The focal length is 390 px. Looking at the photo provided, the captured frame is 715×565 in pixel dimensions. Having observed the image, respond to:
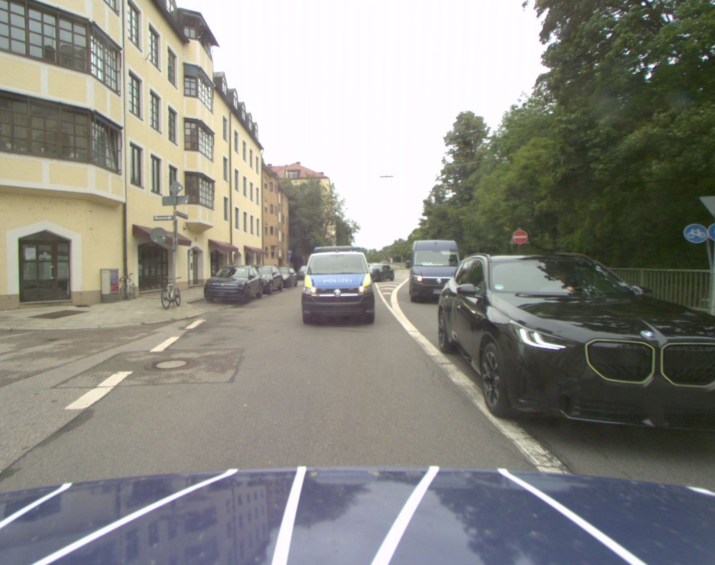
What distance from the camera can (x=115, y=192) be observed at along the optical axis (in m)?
13.9

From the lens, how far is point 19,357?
21.8 ft

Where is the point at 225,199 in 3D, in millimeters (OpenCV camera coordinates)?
(-10558, -6513, 29386)

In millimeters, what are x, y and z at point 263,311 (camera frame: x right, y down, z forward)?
(-3580, 1085, 14163)

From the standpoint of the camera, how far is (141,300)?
1595 centimetres

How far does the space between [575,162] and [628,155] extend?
2475 millimetres

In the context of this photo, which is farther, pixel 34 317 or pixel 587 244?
pixel 587 244

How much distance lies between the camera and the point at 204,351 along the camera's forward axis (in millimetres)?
7490

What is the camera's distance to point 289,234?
209 feet

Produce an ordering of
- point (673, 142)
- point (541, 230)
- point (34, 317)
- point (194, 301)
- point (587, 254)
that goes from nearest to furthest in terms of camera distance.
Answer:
point (34, 317)
point (673, 142)
point (194, 301)
point (587, 254)
point (541, 230)

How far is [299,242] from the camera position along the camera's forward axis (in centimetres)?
7039

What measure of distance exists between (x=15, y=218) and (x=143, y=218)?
572 centimetres

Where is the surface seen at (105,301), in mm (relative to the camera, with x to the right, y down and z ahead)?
(-9649, 737, 13669)

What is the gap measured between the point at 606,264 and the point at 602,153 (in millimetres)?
11196

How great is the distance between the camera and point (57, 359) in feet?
21.5

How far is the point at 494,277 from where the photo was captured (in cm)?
543

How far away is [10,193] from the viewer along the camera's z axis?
11028mm

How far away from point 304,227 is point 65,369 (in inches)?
2247

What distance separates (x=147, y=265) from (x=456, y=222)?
44.7 m

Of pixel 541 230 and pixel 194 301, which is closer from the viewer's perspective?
pixel 194 301

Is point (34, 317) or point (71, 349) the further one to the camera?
point (34, 317)

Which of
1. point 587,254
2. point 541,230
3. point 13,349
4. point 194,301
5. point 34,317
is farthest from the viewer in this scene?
point 541,230

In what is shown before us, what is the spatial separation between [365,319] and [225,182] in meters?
24.0
